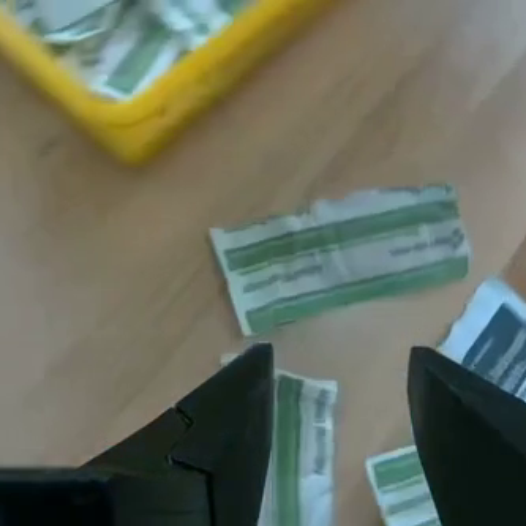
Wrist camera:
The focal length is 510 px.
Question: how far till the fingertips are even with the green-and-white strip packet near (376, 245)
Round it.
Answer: The green-and-white strip packet near (376, 245) is 6 cm ahead.

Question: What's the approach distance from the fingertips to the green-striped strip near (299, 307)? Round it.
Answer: 5 cm along the approach axis.

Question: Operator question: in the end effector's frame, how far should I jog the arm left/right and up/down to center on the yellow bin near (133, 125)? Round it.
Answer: The sideways and vertical offset from the gripper's axis to the yellow bin near (133, 125) is 4 cm to the left and 5 cm up.

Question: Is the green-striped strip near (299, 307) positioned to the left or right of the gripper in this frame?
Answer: left

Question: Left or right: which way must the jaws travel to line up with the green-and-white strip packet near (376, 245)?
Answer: Pretty sure it's right.

